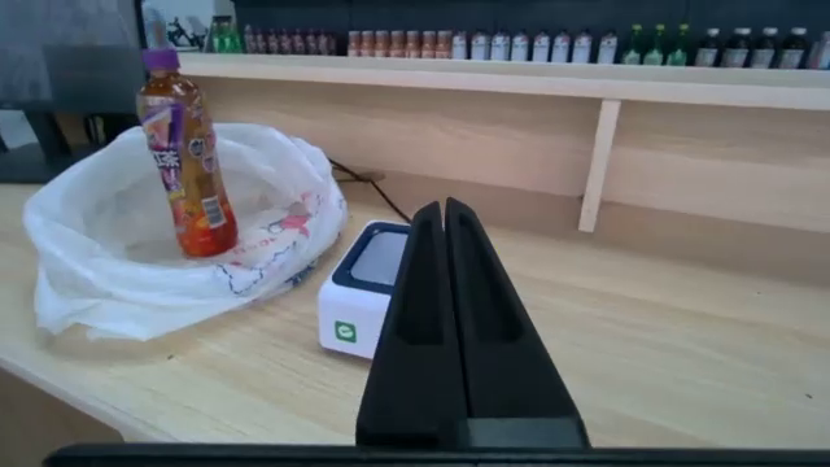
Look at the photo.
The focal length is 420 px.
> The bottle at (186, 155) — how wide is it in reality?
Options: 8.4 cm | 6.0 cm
6.0 cm
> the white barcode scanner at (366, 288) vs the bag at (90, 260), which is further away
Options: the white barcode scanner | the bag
the bag
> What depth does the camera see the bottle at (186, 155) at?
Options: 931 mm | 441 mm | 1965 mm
441 mm
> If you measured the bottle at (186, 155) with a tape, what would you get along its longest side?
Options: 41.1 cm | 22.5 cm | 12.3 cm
22.5 cm
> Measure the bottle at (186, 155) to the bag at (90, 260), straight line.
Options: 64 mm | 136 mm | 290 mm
136 mm
